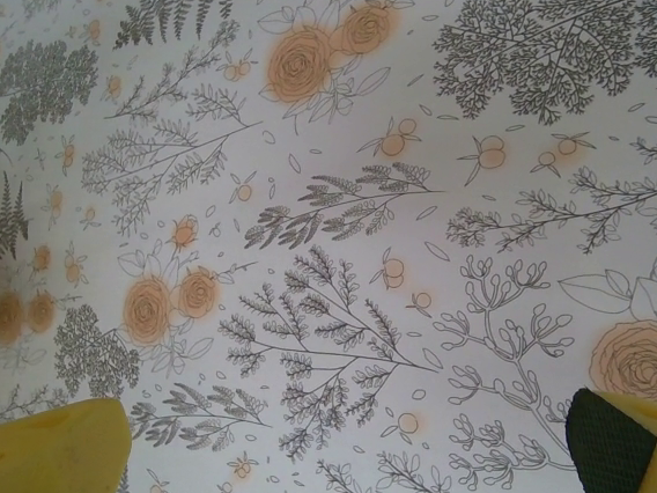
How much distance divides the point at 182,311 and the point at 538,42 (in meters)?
0.232

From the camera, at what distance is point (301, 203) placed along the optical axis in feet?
0.786

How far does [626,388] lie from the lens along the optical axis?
0.164 metres

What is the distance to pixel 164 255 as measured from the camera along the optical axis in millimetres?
281

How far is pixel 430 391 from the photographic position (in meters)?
0.197

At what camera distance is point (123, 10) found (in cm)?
32.9

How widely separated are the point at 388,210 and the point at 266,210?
7.1cm

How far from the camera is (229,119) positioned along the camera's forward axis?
27.0 cm

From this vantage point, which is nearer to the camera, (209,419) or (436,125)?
(436,125)

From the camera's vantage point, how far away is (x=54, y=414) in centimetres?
8.3

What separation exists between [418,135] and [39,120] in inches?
12.26

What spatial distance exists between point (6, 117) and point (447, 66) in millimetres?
369

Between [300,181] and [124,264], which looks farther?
[124,264]

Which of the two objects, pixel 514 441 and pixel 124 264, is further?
pixel 124 264

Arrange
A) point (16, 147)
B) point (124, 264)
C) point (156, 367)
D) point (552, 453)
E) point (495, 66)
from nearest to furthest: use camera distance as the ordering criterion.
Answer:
point (552, 453) → point (495, 66) → point (156, 367) → point (124, 264) → point (16, 147)

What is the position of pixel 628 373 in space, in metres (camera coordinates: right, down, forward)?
(0.113, 0.048, 0.164)

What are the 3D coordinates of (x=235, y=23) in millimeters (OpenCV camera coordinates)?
(-57, -137, 278)

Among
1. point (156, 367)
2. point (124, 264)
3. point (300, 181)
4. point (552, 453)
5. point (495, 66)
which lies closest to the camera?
point (552, 453)

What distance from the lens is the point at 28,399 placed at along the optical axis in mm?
325

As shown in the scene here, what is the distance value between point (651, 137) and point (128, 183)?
11.47 inches

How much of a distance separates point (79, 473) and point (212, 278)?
0.609 feet

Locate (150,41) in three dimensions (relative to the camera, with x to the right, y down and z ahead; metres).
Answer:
(-0.122, -0.141, 0.311)

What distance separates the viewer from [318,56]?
246mm
